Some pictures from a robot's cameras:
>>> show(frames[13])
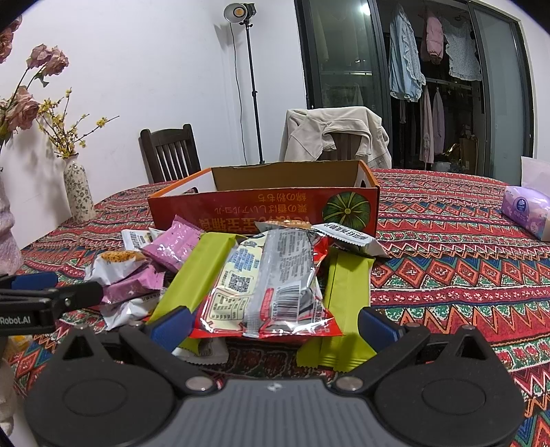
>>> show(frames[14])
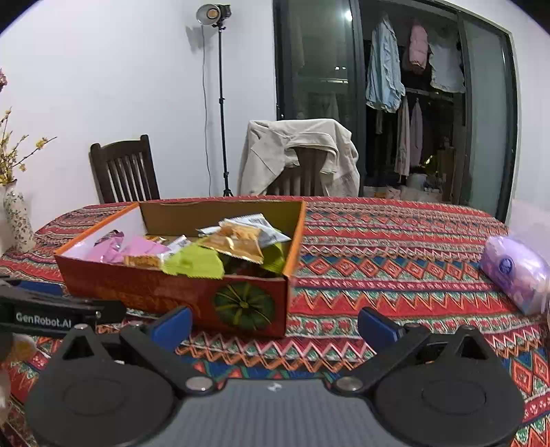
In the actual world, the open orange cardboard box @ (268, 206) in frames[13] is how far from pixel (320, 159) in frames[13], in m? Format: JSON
{"estimate_m": 1.036}
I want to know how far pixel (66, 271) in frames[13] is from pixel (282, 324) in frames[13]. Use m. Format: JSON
{"estimate_m": 0.369}
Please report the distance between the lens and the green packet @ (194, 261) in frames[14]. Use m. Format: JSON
{"estimate_m": 0.218}
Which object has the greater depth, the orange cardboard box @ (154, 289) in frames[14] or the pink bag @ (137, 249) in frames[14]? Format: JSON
{"estimate": "pink bag"}
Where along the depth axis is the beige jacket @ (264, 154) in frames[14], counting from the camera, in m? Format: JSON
{"estimate_m": 1.120}
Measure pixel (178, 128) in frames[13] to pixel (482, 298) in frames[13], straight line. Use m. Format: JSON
{"estimate_m": 1.369}
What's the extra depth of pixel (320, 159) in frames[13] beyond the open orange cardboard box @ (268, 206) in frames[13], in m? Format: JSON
{"estimate_m": 0.924}
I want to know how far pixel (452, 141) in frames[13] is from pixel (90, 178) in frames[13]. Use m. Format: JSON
{"estimate_m": 3.939}
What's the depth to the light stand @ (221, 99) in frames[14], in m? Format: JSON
{"estimate_m": 1.562}
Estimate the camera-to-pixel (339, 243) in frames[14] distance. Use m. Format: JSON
{"estimate_m": 0.415}
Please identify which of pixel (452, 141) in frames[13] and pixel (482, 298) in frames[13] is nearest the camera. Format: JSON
{"estimate": "pixel (482, 298) in frames[13]"}
